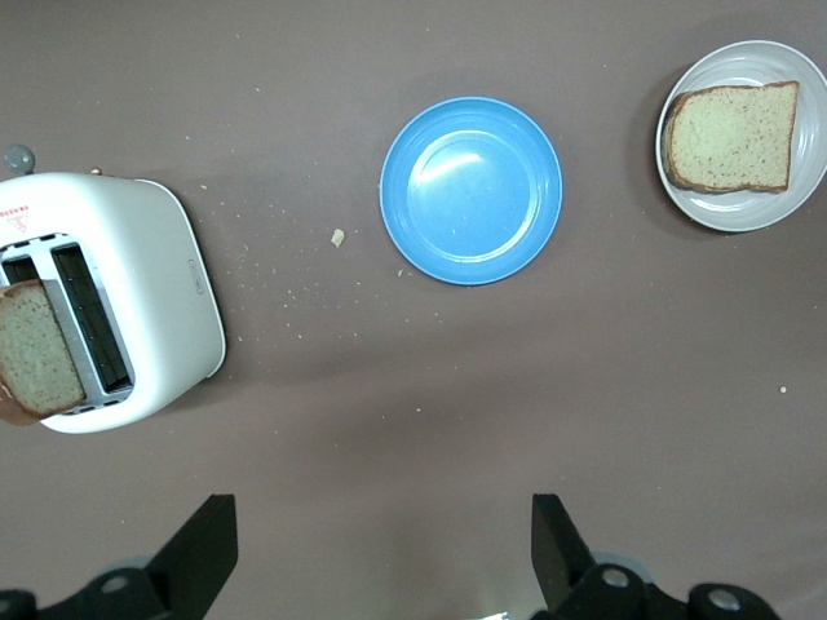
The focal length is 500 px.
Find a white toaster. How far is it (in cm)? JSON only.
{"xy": [107, 242], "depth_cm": 40.8}
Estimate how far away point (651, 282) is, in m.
0.589
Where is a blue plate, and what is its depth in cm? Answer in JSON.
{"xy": [472, 180], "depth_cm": 55.3}
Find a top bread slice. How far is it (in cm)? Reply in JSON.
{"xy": [728, 134], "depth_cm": 53.8}
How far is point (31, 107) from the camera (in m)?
0.533
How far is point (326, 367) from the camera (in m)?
0.595
